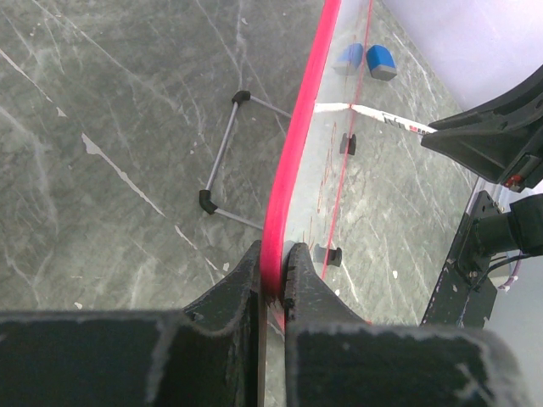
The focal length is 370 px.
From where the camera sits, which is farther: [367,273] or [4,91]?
[367,273]

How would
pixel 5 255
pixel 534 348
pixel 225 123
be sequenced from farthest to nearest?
pixel 534 348 → pixel 225 123 → pixel 5 255

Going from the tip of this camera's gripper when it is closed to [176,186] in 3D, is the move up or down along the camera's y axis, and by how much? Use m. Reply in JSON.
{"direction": "up", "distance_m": 0.034}

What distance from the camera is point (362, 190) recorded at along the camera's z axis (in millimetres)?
492

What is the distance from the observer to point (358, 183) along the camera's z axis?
492 mm

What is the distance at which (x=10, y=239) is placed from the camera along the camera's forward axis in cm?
28.0

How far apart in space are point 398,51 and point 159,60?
0.450 m

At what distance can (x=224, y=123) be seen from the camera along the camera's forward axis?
404 millimetres

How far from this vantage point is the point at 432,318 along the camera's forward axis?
1.616 feet

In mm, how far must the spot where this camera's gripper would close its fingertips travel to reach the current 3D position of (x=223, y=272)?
218

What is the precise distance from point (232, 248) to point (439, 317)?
1.071 ft

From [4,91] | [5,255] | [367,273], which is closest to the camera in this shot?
[5,255]

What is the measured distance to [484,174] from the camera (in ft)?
1.084

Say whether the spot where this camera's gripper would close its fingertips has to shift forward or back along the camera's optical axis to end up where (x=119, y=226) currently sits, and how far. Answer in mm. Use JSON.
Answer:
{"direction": "forward", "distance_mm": 171}

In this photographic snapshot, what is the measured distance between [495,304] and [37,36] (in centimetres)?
70.0

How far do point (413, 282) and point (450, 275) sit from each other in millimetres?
85

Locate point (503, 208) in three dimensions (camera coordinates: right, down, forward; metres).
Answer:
(0.435, 0.009, 0.653)

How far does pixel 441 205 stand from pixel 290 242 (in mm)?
539

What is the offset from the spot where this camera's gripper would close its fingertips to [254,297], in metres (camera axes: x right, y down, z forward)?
(-0.008, 0.005, -0.058)

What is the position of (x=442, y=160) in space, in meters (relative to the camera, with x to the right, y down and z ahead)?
(0.299, -0.075, 0.618)

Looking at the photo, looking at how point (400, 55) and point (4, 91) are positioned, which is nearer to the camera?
point (4, 91)

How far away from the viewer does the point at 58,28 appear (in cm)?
34.2

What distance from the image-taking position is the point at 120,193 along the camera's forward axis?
0.327 meters

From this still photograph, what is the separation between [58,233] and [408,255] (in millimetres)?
419

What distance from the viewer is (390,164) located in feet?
1.772

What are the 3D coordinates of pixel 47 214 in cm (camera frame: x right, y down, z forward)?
(-17.4, 0.9, 29.6)

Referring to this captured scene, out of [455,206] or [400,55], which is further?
[400,55]
